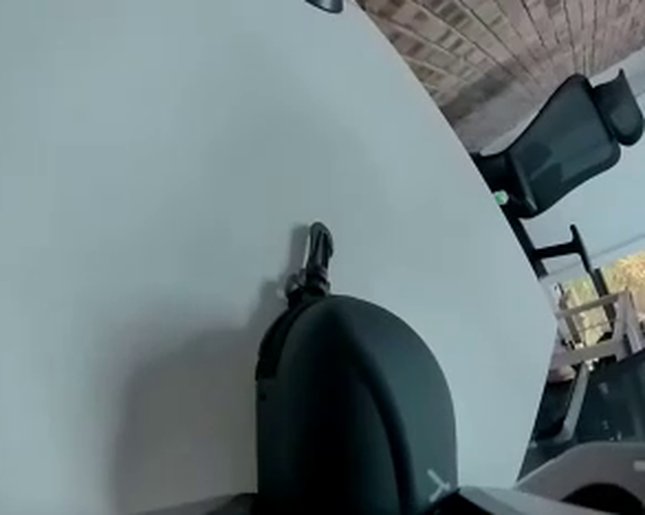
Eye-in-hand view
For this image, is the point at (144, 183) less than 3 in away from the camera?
No.
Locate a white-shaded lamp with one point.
No white-shaded lamp visible.
